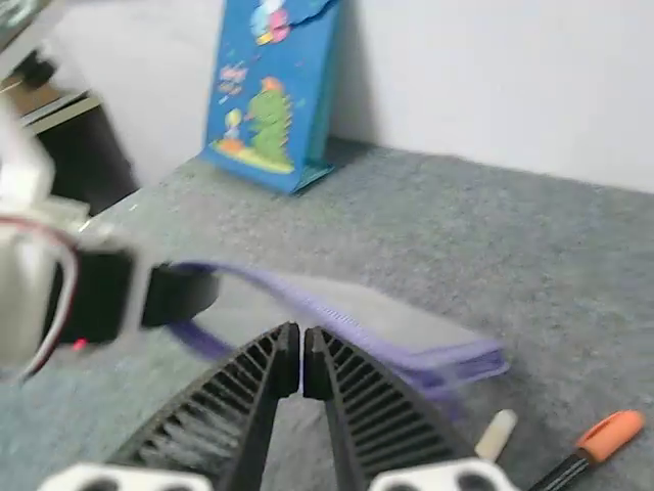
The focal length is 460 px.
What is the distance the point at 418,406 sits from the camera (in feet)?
0.306

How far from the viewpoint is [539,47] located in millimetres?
428

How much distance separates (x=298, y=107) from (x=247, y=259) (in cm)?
19.2

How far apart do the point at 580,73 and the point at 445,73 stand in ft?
0.449

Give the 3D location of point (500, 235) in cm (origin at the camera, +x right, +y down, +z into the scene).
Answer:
(15.3, -1.0, 43.3)

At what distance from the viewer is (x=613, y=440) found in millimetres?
264

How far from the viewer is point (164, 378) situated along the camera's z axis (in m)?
0.379

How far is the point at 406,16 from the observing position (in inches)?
19.31

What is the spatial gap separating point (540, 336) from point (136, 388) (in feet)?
1.045

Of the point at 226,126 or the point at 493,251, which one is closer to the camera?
the point at 493,251

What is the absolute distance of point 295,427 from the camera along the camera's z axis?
0.321 m

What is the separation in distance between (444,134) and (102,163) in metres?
1.221

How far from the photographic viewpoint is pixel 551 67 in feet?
1.414

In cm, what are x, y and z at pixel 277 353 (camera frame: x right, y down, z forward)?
(-1.5, 2.7, 11.7)

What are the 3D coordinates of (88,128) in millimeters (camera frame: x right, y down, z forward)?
(-708, -335, 1317)

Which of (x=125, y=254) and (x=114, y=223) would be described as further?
(x=114, y=223)

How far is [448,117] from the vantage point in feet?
1.750

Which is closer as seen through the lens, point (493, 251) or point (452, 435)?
point (452, 435)

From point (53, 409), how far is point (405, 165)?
0.436m

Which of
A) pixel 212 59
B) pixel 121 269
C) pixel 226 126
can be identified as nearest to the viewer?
pixel 121 269

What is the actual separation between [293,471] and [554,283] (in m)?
0.246

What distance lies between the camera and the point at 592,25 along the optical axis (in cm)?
38.9

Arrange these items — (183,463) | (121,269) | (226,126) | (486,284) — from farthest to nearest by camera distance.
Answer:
1. (226,126)
2. (486,284)
3. (121,269)
4. (183,463)
